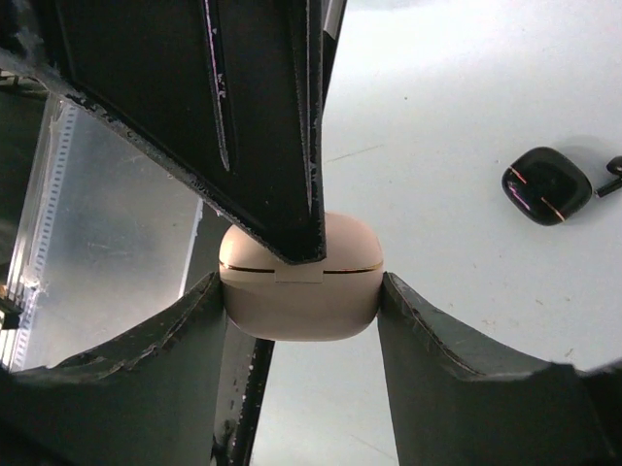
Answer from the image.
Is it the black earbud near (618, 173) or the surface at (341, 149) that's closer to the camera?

The black earbud near (618, 173)

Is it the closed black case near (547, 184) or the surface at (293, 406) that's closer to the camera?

The closed black case near (547, 184)

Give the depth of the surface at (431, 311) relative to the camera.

10.6 cm

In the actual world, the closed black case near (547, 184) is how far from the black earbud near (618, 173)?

4.5 cm

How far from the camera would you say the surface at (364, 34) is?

40.7 cm

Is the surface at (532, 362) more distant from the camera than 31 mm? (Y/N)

Y

